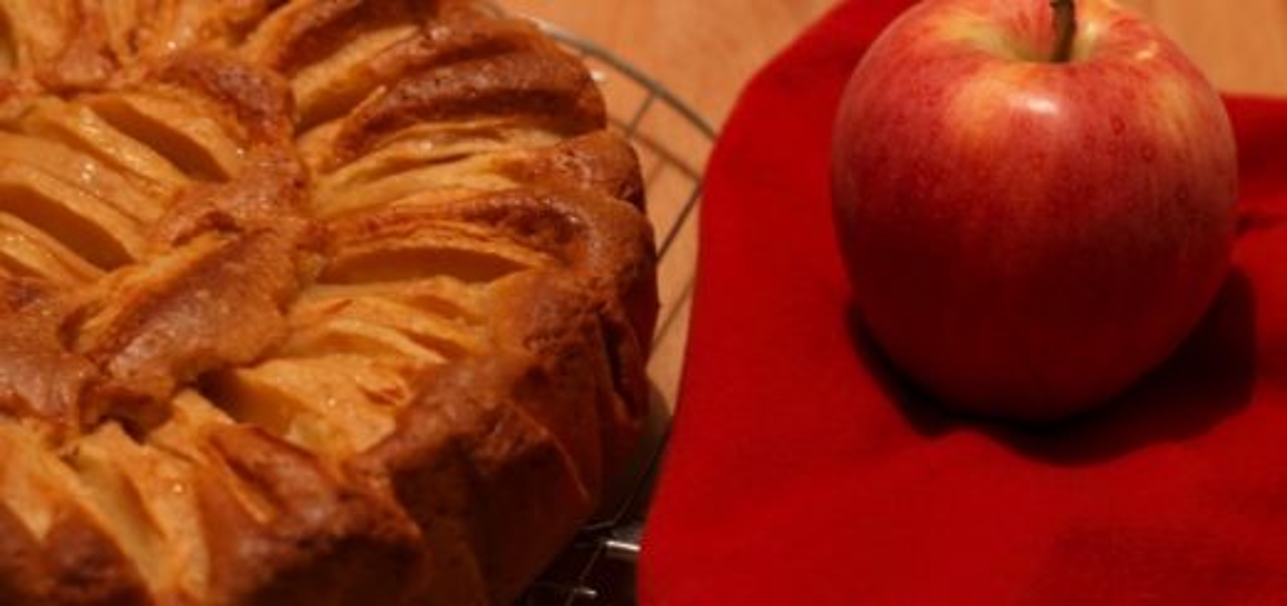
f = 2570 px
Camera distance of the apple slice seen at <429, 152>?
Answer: 52.2 cm
